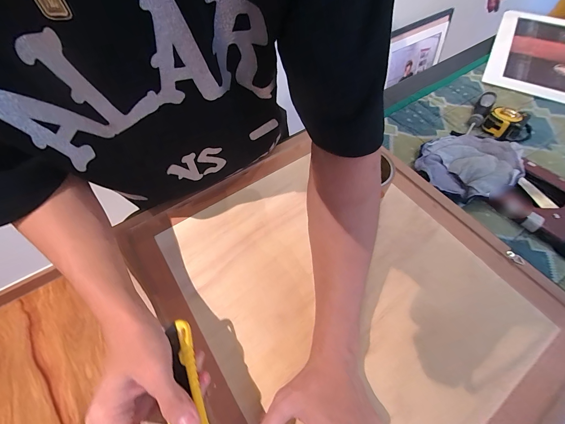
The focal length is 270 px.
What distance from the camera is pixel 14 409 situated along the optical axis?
0.917 metres

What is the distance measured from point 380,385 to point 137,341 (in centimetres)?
25.7

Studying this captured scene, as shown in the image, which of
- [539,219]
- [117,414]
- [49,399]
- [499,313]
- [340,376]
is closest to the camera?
[117,414]

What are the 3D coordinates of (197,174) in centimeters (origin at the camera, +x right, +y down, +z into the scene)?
(-11.0, -4.8, 34.8)

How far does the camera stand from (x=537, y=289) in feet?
1.150

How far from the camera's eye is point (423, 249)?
1.262ft

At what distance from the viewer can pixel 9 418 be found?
904mm

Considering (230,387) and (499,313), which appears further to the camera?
(499,313)

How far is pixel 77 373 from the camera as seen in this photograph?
38.16 inches

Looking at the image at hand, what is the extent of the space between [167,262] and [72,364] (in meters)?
0.992

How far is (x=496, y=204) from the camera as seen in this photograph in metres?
0.424

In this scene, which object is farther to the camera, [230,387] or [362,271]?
[230,387]

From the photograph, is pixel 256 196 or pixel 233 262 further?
pixel 256 196

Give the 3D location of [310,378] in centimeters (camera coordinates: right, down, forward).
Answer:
(2.7, 16.1, 26.0)

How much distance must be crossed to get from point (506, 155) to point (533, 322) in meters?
0.264

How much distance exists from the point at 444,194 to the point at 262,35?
37.9 centimetres

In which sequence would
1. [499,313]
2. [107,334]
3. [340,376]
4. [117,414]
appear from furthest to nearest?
1. [499,313]
2. [340,376]
3. [107,334]
4. [117,414]

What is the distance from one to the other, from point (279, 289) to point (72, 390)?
107.5 centimetres

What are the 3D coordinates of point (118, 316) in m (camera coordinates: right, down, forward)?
(-0.148, 0.095, 0.242)

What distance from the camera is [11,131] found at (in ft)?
0.655

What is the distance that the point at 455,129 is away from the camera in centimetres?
52.9

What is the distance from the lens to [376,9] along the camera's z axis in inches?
7.41

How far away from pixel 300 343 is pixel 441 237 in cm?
25.4
